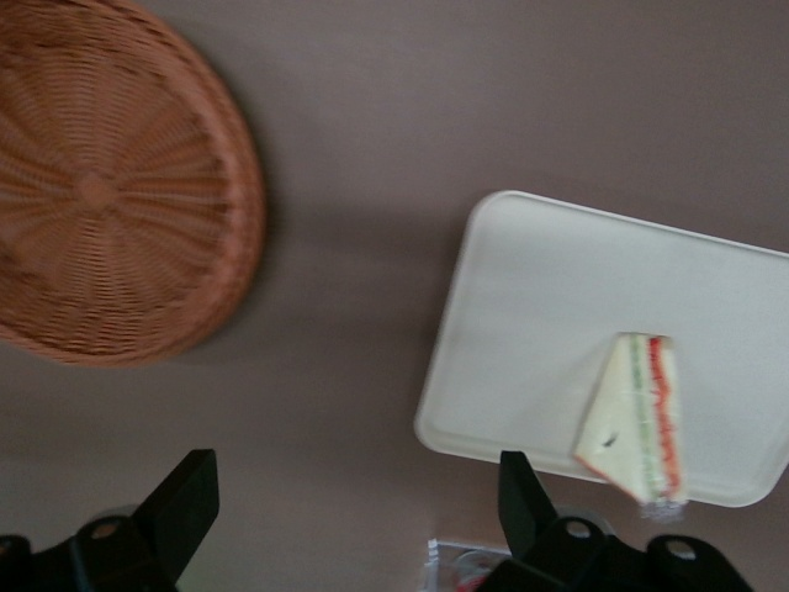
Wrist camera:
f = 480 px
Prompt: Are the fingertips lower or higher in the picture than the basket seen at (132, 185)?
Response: Lower.

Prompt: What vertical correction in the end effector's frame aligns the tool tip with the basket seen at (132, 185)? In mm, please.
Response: 110 mm up.

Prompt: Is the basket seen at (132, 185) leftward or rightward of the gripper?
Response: Left.

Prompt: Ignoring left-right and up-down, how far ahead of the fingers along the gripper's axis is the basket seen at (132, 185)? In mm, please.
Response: 261 mm.

